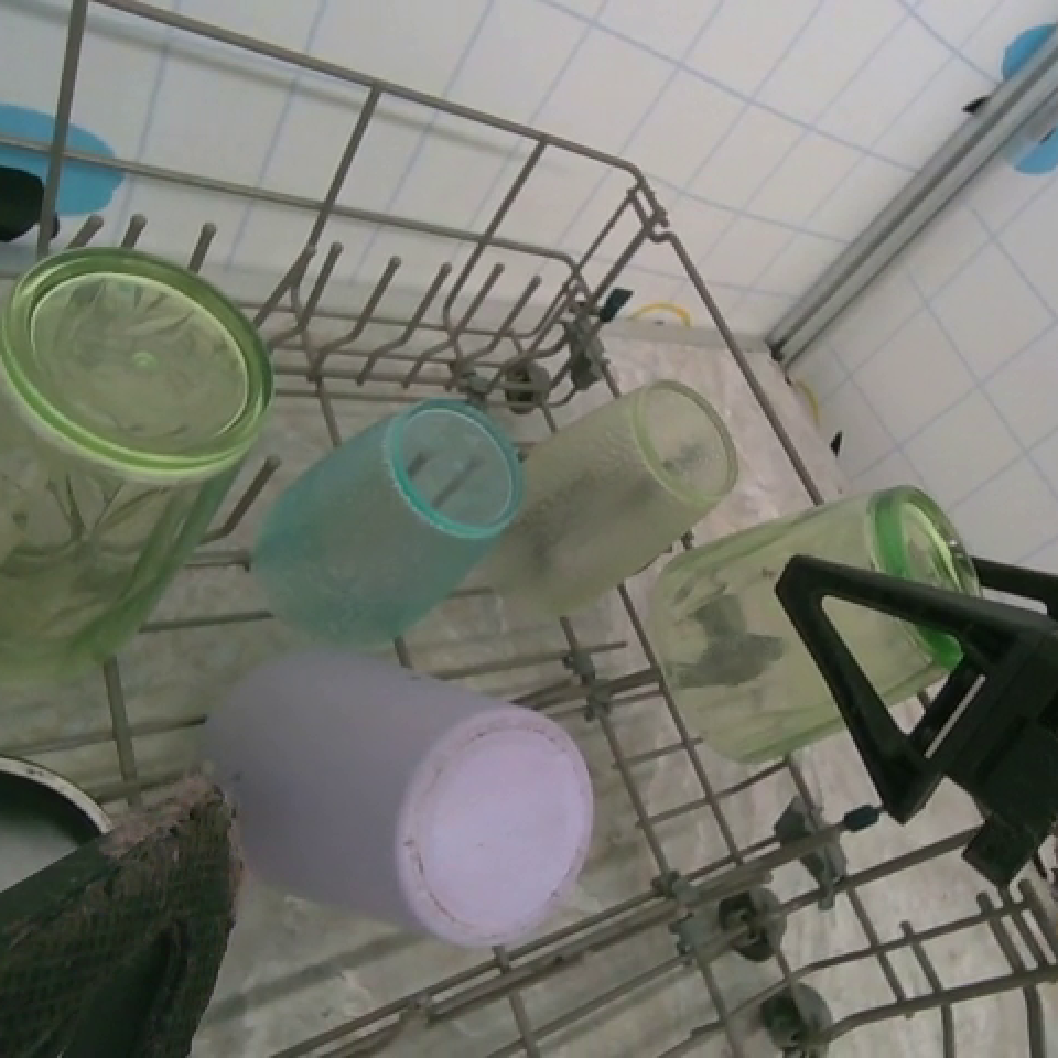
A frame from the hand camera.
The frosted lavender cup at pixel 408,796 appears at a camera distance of 8.2 inches.
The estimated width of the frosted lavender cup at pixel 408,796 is 2.5 inches.
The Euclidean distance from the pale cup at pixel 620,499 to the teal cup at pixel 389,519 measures 3.9 inches.
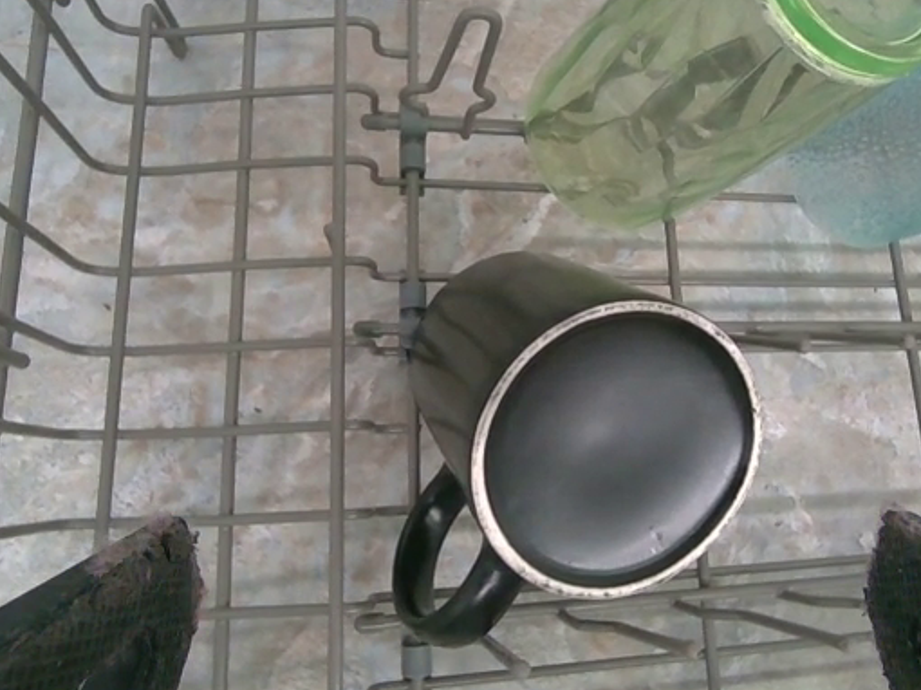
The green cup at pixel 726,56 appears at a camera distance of 7.1 inches.
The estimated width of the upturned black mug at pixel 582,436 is 3.3 inches.
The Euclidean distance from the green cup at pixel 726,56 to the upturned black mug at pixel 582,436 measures 4.0 inches.
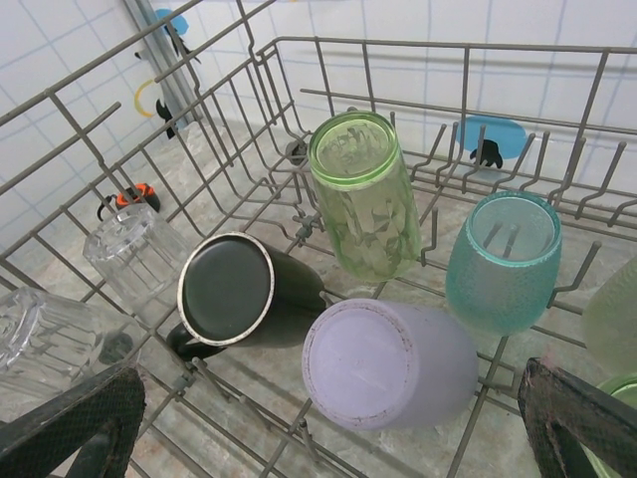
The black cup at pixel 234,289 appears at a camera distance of 10.5 inches.
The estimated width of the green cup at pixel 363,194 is 2.6 inches.
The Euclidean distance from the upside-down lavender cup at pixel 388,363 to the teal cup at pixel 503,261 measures 3.9 inches.
